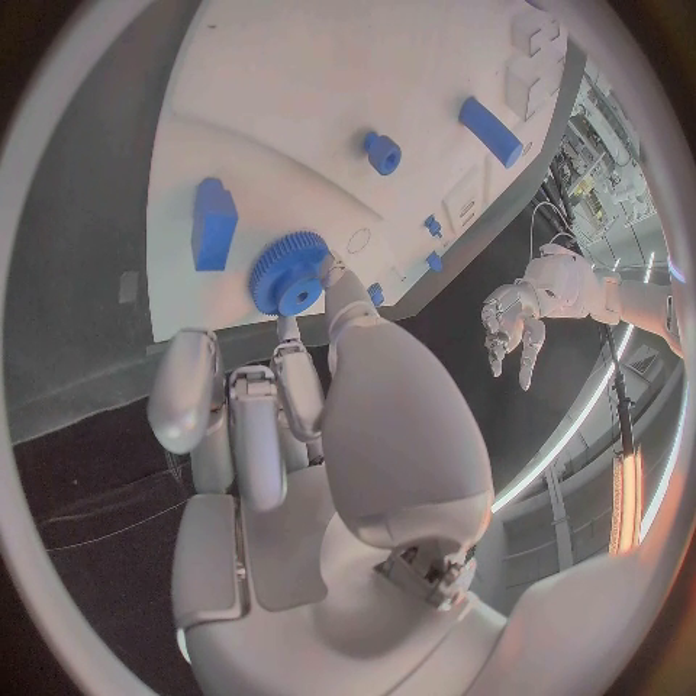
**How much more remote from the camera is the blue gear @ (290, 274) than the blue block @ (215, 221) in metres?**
0.063 meters

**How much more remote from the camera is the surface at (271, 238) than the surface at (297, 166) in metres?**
0.028 meters

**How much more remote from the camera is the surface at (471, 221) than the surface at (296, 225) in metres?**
0.144 meters

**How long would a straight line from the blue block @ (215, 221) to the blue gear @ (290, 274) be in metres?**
0.064 meters

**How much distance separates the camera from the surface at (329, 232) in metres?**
0.129 meters

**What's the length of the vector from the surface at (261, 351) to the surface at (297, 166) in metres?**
0.179 meters

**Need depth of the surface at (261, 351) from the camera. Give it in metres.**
0.223 meters

